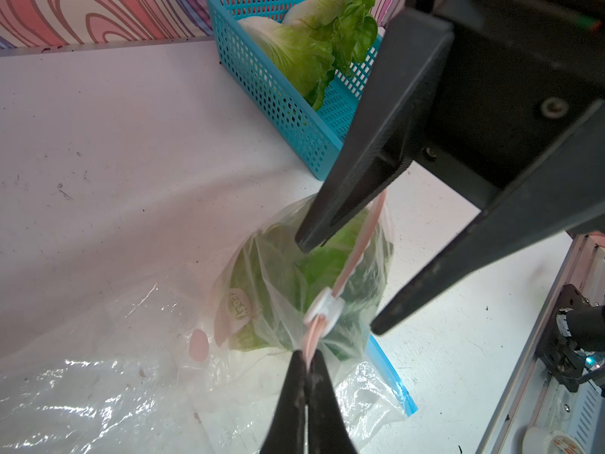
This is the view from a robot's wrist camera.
* **depth order pixel (449, 36) vs pixel (110, 196) - farther:** Pixel (110, 196)
* **pixel (96, 308) camera depth:** 25 centimeters
* **sensor-to-pixel (448, 254) distance:** 8 centimeters
* **pixel (165, 45) to pixel (96, 308) dist:** 40 centimeters
* **pixel (302, 22) depth value:** 42 centimeters
